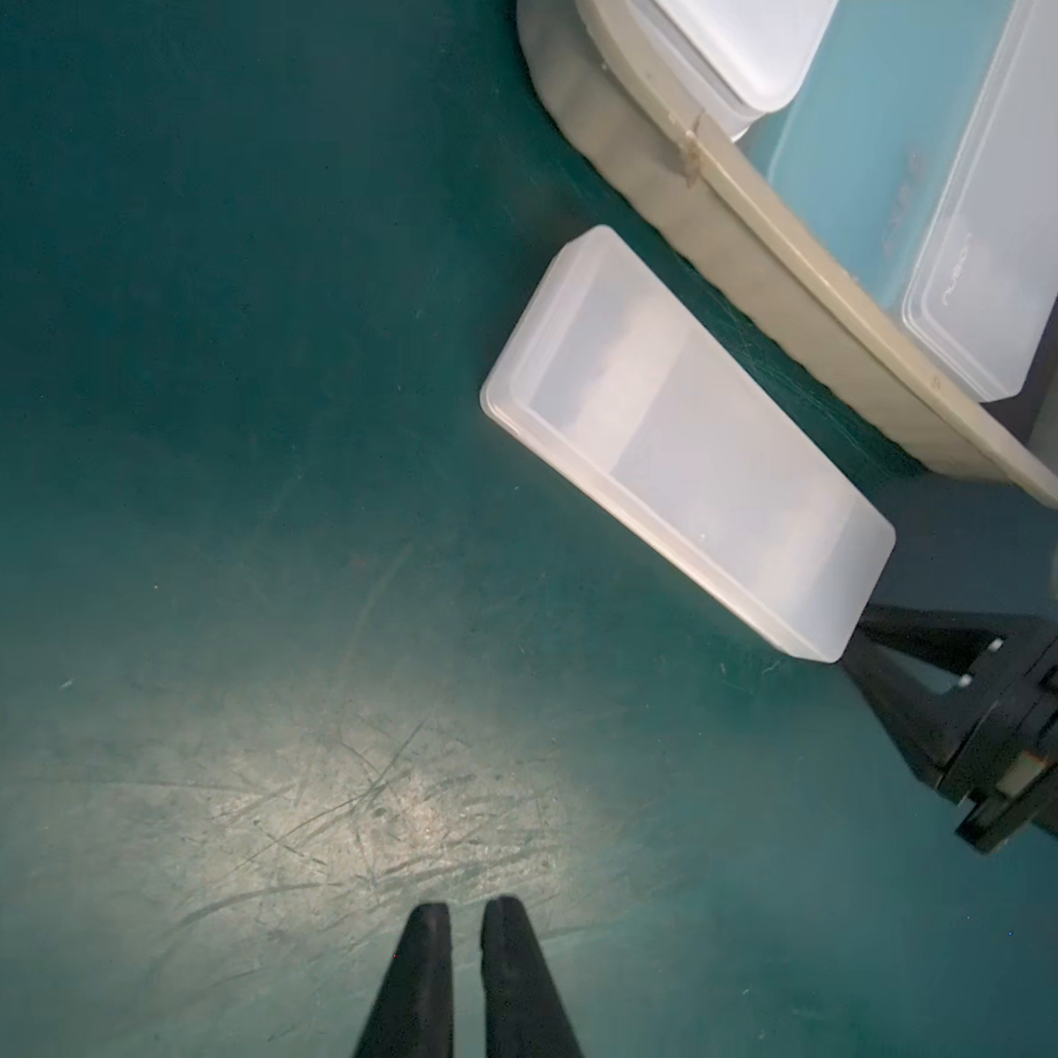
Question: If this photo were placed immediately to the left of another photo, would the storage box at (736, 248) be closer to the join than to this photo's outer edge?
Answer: Yes.

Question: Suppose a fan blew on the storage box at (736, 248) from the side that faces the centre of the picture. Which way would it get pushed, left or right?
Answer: Right.

